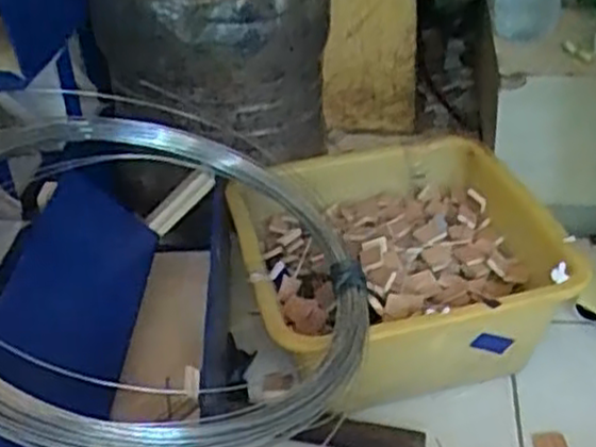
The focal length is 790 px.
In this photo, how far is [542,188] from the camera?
0.86 meters

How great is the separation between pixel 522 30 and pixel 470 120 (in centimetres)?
26.9

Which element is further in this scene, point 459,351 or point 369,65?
point 369,65

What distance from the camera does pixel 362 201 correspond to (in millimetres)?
825

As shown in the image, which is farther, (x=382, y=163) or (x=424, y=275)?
(x=382, y=163)

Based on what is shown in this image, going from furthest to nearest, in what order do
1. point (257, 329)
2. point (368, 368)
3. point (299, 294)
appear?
point (257, 329) > point (299, 294) > point (368, 368)

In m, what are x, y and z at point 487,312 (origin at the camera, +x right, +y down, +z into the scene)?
(0.148, 0.069, 0.613)

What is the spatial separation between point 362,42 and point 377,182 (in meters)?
0.30

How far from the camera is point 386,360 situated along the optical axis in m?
0.64

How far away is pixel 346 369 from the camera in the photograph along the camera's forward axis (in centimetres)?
53.9

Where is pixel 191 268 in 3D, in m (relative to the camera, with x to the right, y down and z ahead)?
(-0.112, 0.048, 0.832)

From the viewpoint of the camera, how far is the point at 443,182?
82.7 cm

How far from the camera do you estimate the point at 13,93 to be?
0.70 m

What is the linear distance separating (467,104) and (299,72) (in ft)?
1.46

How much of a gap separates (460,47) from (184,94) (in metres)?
0.66

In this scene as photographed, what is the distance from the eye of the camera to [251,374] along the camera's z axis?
0.73m

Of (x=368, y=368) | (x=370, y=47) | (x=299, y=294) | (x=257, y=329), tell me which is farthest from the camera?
(x=370, y=47)

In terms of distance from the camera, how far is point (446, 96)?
118.6 centimetres

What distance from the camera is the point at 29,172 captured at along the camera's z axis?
751 millimetres

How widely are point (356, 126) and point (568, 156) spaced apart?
13.51 inches

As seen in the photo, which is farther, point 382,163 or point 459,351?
point 382,163

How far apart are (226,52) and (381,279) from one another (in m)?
0.26

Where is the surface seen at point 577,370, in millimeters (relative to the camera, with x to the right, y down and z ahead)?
(252, 133, 705)
